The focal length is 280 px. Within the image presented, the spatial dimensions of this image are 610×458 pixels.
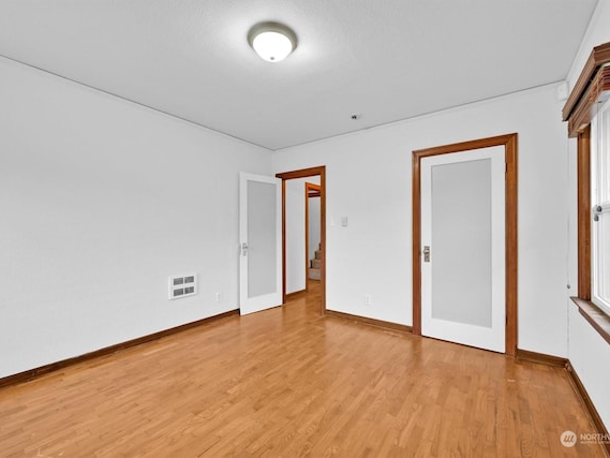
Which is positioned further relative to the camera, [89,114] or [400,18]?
[89,114]

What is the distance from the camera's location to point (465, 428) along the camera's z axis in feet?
5.90

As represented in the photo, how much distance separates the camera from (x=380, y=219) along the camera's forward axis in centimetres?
369

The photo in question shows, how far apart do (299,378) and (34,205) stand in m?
2.71

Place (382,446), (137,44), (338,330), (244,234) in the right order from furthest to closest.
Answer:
(244,234)
(338,330)
(137,44)
(382,446)

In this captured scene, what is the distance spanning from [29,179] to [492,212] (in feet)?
14.2

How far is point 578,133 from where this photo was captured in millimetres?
2295

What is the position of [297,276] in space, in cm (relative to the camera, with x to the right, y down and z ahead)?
(-16, 94, 559)

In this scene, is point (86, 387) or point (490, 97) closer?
point (86, 387)

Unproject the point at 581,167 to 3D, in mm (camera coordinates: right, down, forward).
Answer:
(2141, -474, 2253)

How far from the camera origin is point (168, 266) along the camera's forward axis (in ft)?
10.9

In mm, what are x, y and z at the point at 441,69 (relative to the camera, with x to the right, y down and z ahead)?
(1170, -1380, 2472)

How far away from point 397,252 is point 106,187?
3332 millimetres

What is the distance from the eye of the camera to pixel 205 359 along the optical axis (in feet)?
8.89

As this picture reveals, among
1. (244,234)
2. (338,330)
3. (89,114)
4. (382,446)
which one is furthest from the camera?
(244,234)

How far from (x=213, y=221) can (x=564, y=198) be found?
382cm

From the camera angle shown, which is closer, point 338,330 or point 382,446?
point 382,446

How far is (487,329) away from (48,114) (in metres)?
4.68

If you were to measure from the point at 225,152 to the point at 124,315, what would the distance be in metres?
2.44

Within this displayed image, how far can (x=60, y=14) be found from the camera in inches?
70.0

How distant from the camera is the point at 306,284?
5.85m

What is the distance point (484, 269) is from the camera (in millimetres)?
3012

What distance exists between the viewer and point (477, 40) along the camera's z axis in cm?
210
